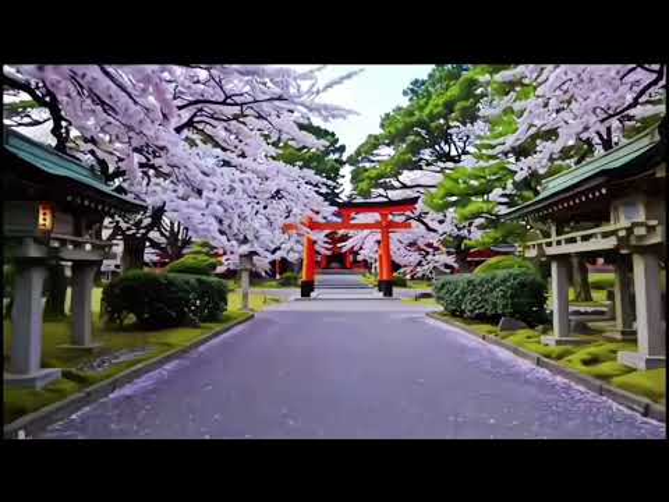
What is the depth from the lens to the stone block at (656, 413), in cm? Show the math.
Edge pixels: (657, 403), (657, 421)
Actual size across the view ~ 18.4 cm
Size in the image = 421 - 403 = 18 px
Focal length ~ 480 px
Distance = focal length * actual size / size in the image = 480 * 18.4 / 18 = 490.7 cm
